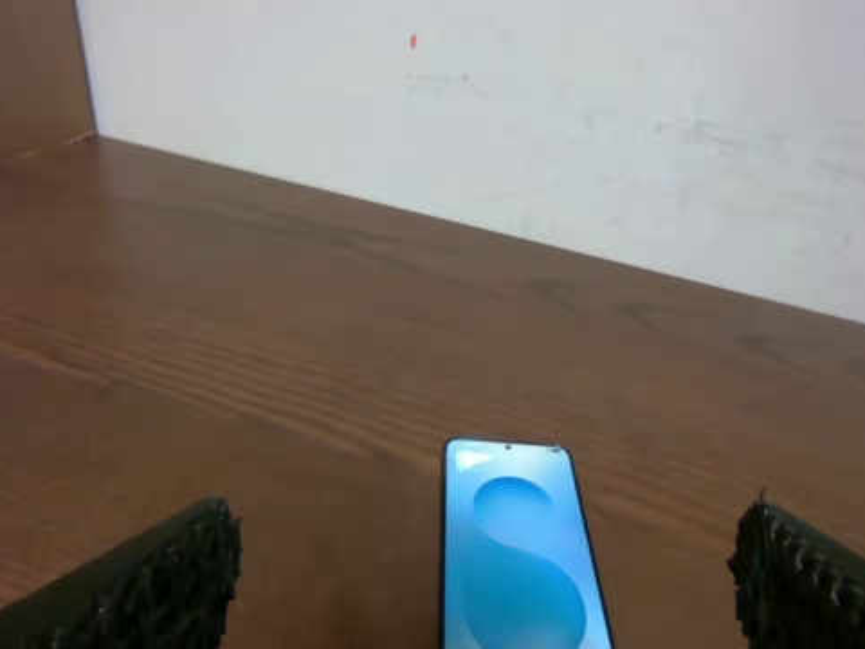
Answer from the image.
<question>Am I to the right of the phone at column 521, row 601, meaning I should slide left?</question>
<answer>No</answer>
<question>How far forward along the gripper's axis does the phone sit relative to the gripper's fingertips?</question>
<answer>I'd say 112mm.</answer>
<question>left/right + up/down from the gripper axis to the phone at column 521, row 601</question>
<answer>Shift 14mm to the right and 157mm down.</answer>
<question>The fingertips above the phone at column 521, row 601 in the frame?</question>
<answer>Yes.</answer>
